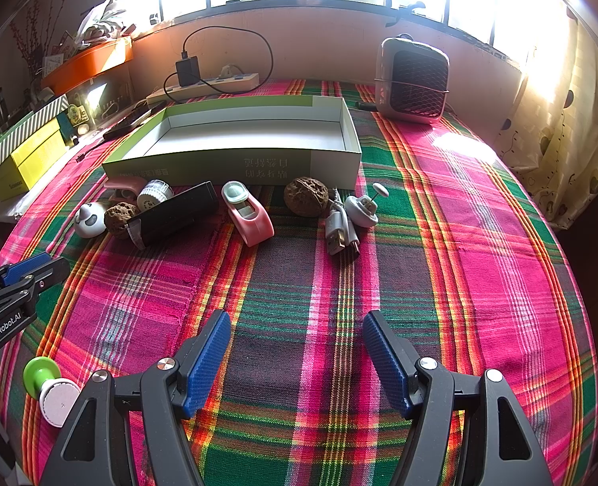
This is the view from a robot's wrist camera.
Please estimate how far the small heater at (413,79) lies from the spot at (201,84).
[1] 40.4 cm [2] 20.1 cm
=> [1]
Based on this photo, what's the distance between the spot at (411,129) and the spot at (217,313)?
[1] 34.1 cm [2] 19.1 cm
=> [1]
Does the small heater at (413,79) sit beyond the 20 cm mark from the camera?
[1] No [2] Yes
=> [2]
